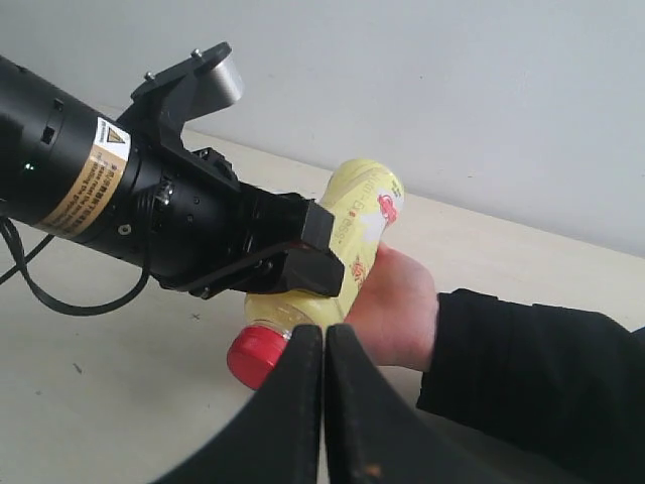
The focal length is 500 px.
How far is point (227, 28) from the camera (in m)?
0.762
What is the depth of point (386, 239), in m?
0.618
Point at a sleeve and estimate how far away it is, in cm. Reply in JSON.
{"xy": [547, 378], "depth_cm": 29.7}
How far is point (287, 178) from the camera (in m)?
0.747
